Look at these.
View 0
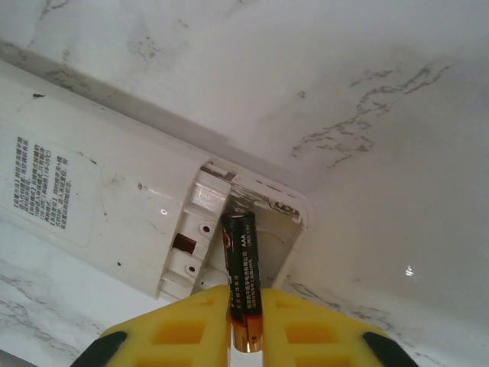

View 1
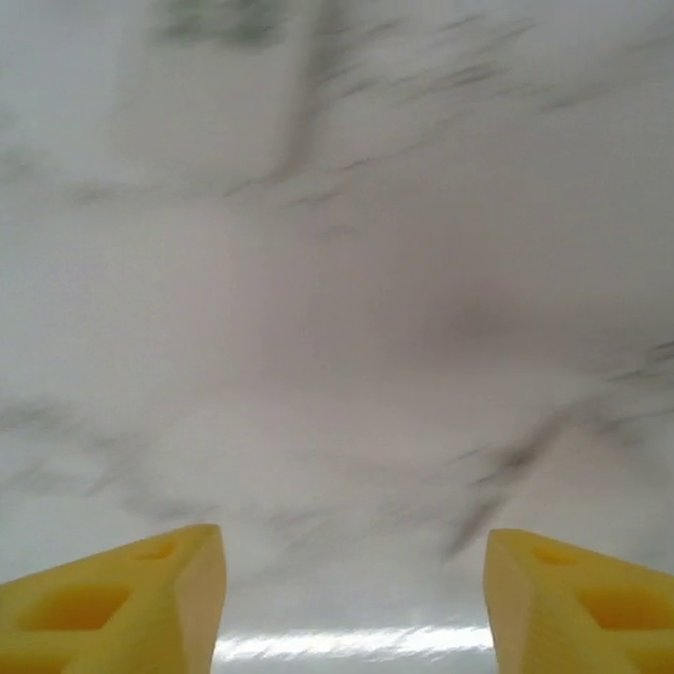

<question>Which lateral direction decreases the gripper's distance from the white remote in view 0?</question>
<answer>left</answer>
